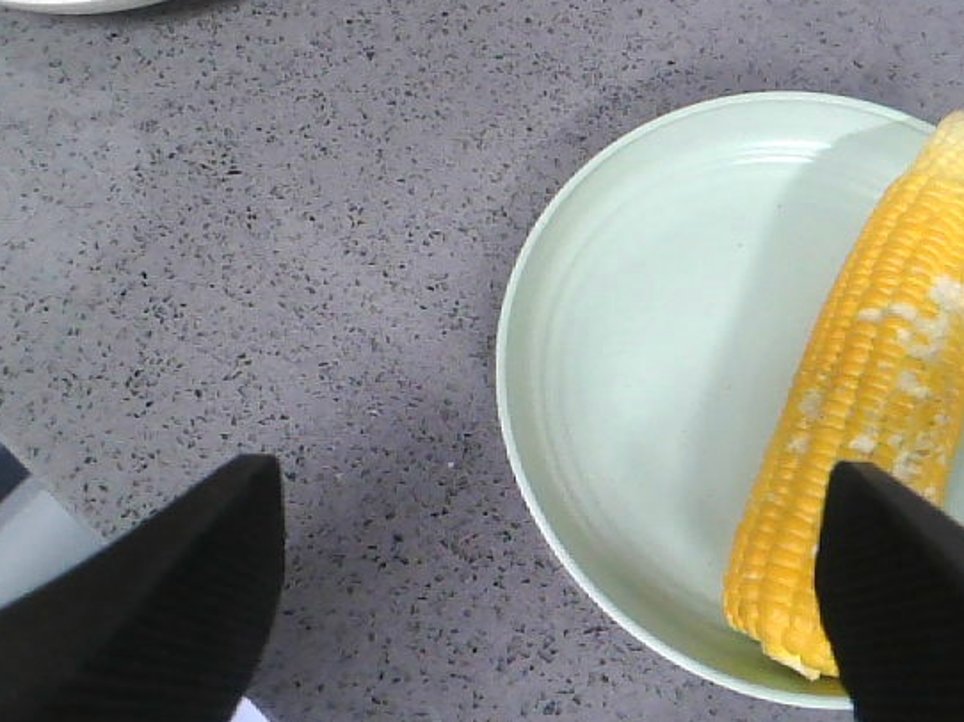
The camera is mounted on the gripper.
Say left or right: where is the gripper relative to the corn at pixel (883, 388) in the picture? Answer in JSON.
=> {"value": "left"}
Which way along the image's horizontal axis does the corn at pixel (883, 388) need to go to meet the plate at pixel (676, 269)? Reply with left or right. Answer in JSON.
=> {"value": "left"}
Tell me whether the corn at pixel (883, 388) needs to go down or up in the image to reach the plate at pixel (676, 269). Answer in JSON.
=> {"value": "up"}
Is it true that advancing the gripper 300 millimeters would make its fingertips undershoot the plate at pixel (676, 269)? Answer in JSON.
=> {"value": false}
